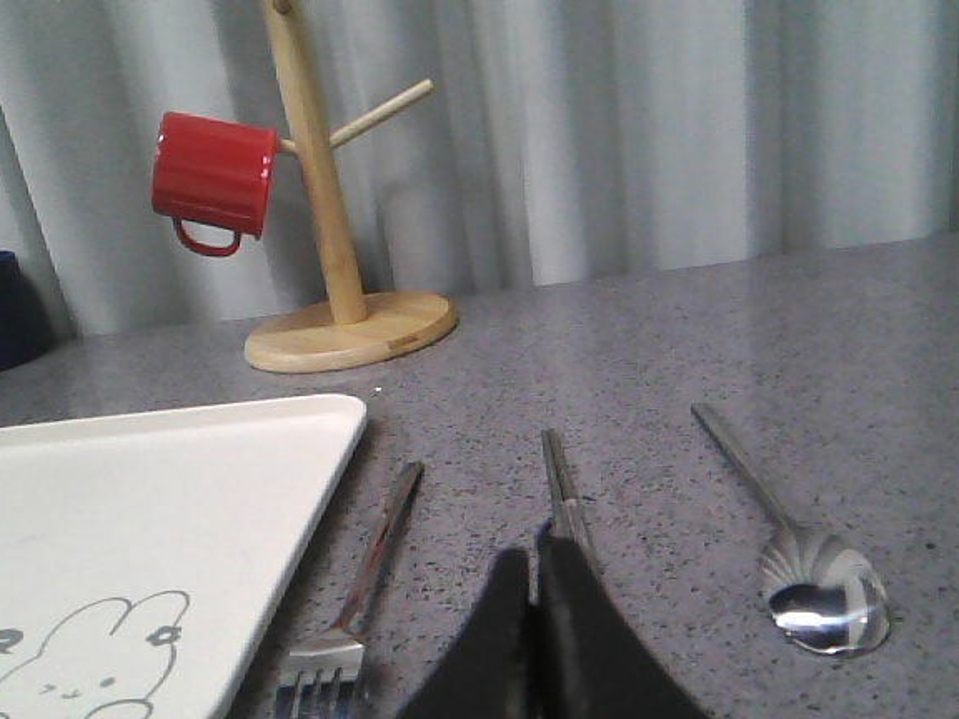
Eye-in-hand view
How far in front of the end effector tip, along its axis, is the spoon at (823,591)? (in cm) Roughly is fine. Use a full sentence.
The fingertips would come level with the spoon at (823,591) after a forward move of 12 cm.
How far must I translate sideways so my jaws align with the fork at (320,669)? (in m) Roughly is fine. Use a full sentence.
To line the gripper up with the fork at (320,669), it needs to move 0.06 m left.
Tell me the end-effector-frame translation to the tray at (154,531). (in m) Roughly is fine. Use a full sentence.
In the tool frame, the offset from the fingertips to the tray at (154,531) is 0.16 m left, 0.11 m down and 0.21 m forward.
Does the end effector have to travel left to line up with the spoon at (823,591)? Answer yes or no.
no
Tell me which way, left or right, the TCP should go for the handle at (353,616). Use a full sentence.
From the hand's current position, the handle at (353,616) is to the left.
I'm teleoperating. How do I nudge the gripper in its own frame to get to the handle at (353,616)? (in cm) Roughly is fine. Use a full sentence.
The TCP reaches the handle at (353,616) after a tool-frame translation of 6 cm left, 10 cm down and 13 cm forward.
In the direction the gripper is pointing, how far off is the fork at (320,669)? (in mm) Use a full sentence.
Depth-wise, along the approach, the fork at (320,669) lies in front of the fingers by 98 mm.
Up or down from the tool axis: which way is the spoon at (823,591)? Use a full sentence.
In the end effector's frame, the vertical direction toward the spoon at (823,591) is down.
